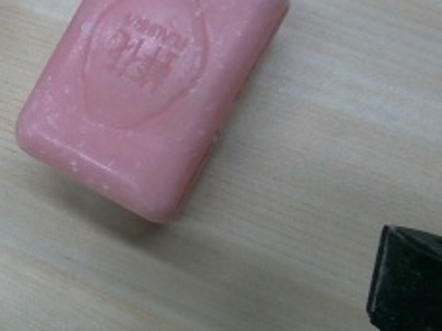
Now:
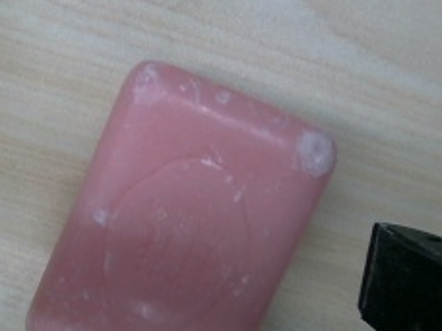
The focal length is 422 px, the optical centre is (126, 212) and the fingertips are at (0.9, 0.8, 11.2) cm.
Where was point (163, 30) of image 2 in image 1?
out of view
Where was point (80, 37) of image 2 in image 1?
out of view
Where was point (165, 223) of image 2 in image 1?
[138, 32]
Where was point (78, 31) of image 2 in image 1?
out of view
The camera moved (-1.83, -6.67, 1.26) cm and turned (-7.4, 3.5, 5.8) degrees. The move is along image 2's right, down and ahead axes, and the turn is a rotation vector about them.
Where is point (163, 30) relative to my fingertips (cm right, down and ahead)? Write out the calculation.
In image 1: out of view, so can't triangulate
Estimated depth ≈ 12.3 cm
Right of the camera = (x - centre x) × depth / focal length = (163 - 126) × 12.3 / 422 = 1.1 cm
Down from the camera = (y - centre y) × depth / focal length = (30 - 212) × 12.3 / 422 = -5.3 cm
From the fingertips = (right, down, depth) - fingertips = (1.1, -5.3, 12.3) - (0.9, 0.8, 11.2) = (0.2, -6.1, 1.1) cm
Between the fingers? no
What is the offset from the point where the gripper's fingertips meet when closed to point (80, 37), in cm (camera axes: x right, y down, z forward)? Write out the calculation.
In image 1: out of view, so can't triangulate
Estimated depth ≈ 12.6 cm
Right of the camera = (x - centre x) × depth / focal length = (80 - 126) × 12.6 / 422 = -1.4 cm
Down from the camera = (y - centre y) × depth / focal length = (37 - 212) × 12.6 / 422 = -5.2 cm
From the fingertips = (right, down, depth) - fingertips = (-1.4, -5.2, 12.6) - (0.9, 0.8, 11.2) = (-2.3, -6.0, 1.4) cm
Between the fingers? no
